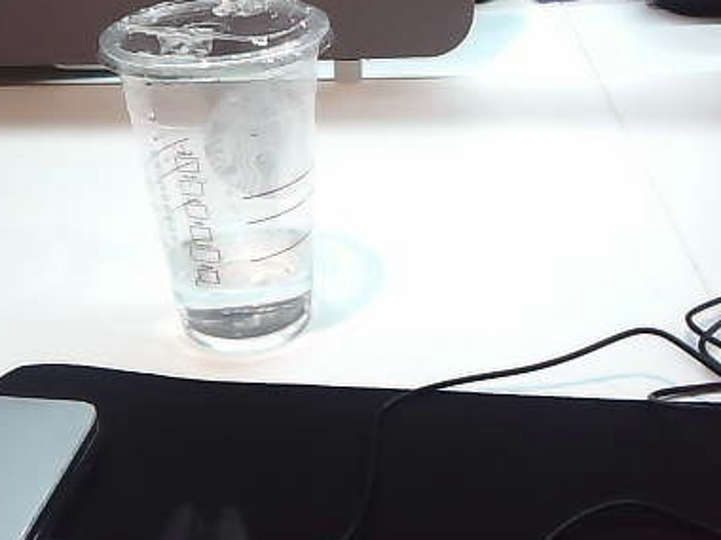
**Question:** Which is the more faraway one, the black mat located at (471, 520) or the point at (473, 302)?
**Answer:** point at (473, 302)

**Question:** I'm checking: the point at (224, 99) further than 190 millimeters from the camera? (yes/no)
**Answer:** yes

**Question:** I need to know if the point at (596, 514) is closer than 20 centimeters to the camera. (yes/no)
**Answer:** no

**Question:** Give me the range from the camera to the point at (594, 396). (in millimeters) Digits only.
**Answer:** 373

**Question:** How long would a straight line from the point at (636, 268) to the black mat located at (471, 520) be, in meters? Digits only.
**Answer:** 0.208

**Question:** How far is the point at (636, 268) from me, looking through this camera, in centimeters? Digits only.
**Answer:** 46.4

